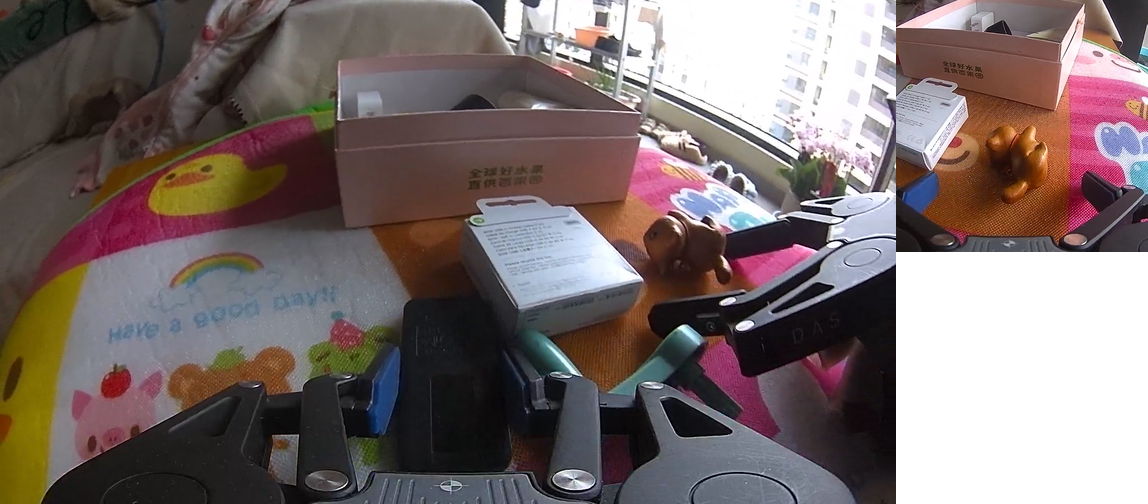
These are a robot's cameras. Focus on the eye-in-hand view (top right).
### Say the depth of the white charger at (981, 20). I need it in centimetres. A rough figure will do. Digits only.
33

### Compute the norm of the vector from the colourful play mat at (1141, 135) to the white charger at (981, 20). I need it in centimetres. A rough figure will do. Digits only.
29

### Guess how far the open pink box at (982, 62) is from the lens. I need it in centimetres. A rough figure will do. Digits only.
20

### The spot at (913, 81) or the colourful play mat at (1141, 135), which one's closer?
colourful play mat at (1141, 135)

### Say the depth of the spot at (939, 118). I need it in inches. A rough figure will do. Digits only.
7

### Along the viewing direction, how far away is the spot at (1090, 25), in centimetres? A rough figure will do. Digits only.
43

